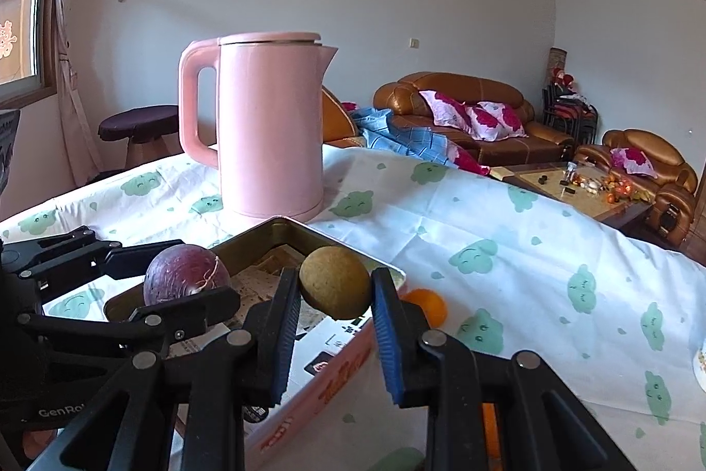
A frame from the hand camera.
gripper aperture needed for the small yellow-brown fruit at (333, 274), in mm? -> I'd put it at 24 millimeters.
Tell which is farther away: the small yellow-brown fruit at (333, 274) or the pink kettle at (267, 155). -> The pink kettle lies farther out.
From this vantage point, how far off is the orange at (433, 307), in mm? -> The depth is 237 millimeters.
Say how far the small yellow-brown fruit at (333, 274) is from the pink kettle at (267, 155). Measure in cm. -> Best guess: 26.7 centimeters.
